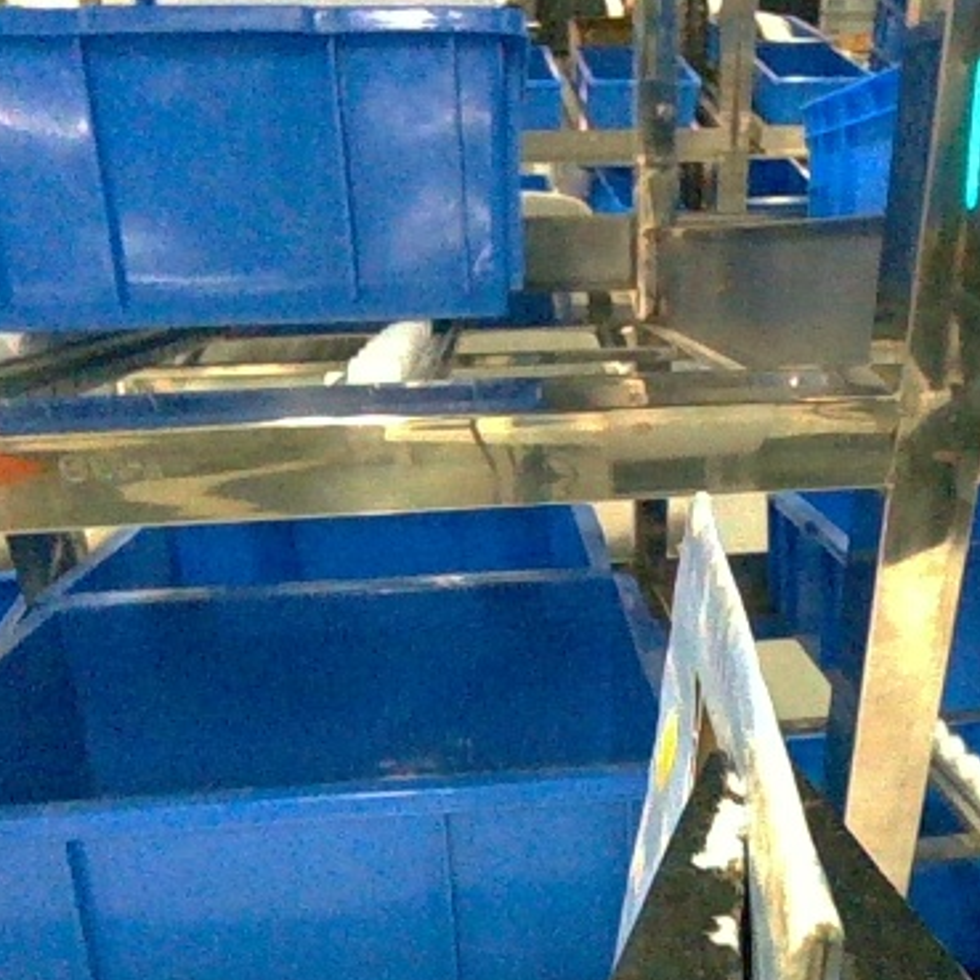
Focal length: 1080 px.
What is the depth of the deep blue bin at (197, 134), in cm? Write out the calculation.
True span ≈ 17.7 cm
Opposite edges: (196, 8), (199, 324)
Span in the image = √((199 - 196)² + (324 - 8)²) = 316 px
Distance from the camera = focal length · true span / span in the image = 1080 · 17.7 / 316 = 60.5 cm
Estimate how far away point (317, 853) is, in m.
0.57
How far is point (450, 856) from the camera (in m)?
0.58
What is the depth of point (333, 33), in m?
0.61
